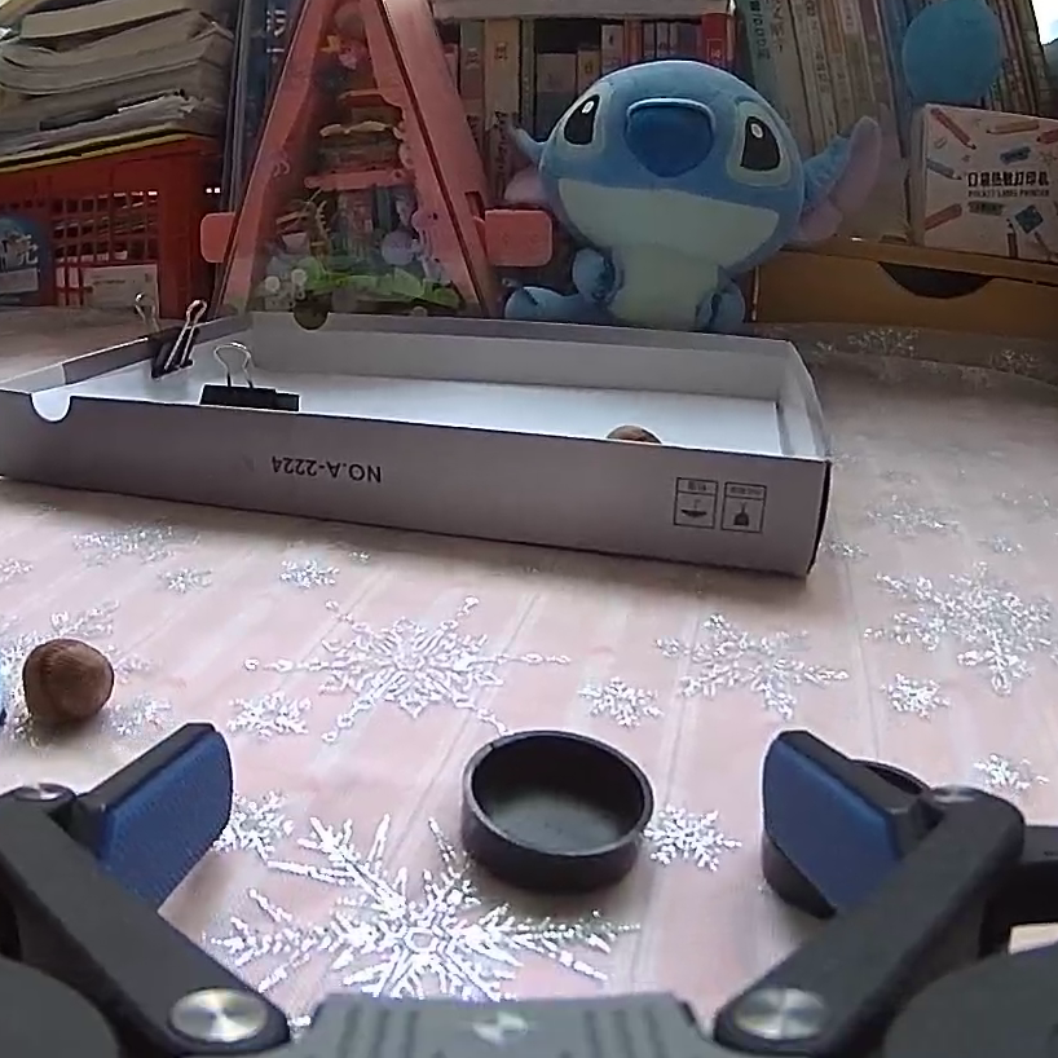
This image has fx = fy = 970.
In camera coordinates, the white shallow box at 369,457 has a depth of 29.6 centimetres.
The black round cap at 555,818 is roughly 3.3 centimetres across.
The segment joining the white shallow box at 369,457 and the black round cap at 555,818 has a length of 15.5 centimetres.
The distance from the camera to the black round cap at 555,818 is 16.8 centimetres.
